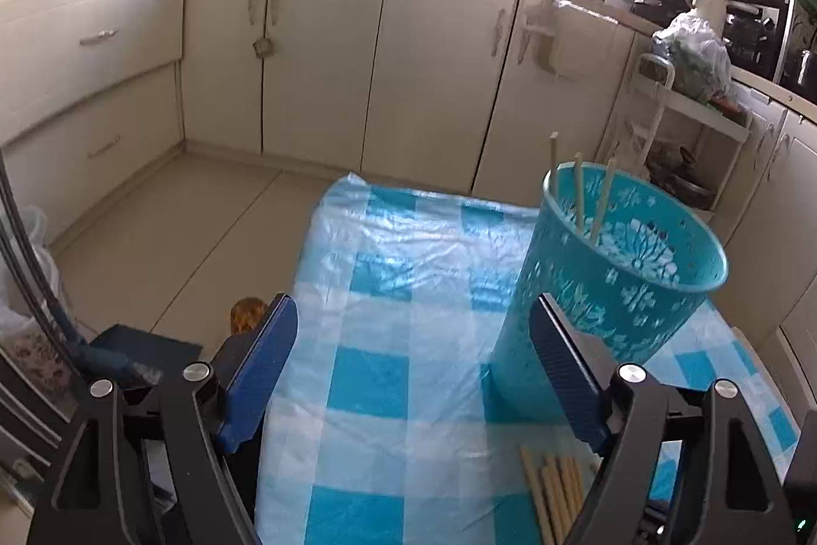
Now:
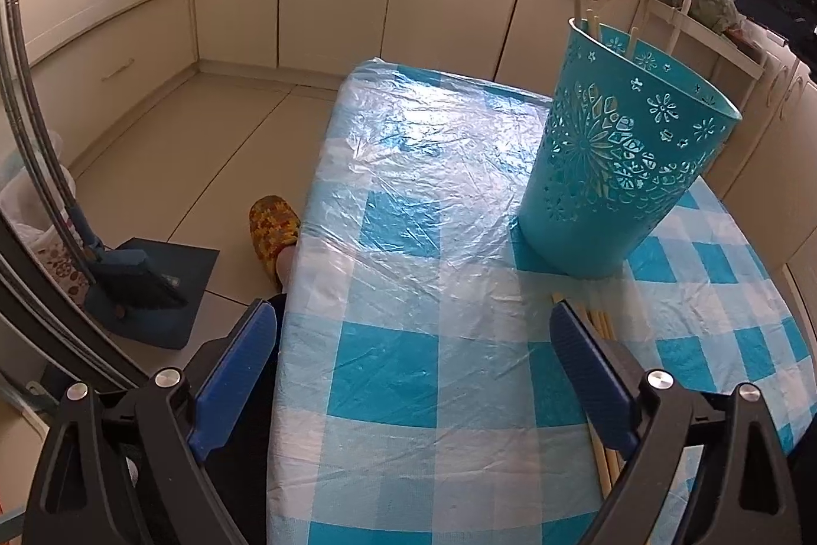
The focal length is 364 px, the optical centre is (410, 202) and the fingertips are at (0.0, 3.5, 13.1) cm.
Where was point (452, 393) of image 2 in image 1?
out of view
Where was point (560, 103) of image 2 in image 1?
[532, 275]
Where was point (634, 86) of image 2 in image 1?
[606, 279]
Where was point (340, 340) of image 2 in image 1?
[311, 502]
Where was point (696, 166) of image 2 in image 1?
[672, 333]
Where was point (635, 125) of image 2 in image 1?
[606, 313]
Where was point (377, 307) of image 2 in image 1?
[345, 470]
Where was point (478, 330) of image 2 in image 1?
[443, 488]
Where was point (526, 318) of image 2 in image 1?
[491, 473]
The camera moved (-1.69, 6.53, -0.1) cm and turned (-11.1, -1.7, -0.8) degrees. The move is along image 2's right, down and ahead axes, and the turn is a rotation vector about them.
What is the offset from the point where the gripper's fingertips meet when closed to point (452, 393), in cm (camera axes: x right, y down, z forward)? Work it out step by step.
Same point in image 1: out of view, so can't triangulate
Estimated depth ≈ 17.4 cm
Right of the camera ≈ 2.2 cm
Down from the camera ≈ 10.1 cm
Offset = (right, down, depth) - fingertips = (2.2, 10.1, 17.4) - (0.0, 3.5, 13.1) = (2.2, 6.6, 4.3) cm
Between the fingers? no
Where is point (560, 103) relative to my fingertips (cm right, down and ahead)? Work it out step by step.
Same point in image 1: (532, 275)
Lens distortion: too large to triangulate
Estimated depth ≈ 20.5 cm
Right of the camera ≈ 9.3 cm
Down from the camera ≈ -6.1 cm
Offset = (right, down, depth) - fingertips = (9.3, -6.1, 20.5) - (0.0, 3.5, 13.1) = (9.3, -9.6, 7.4) cm
Between the fingers? no
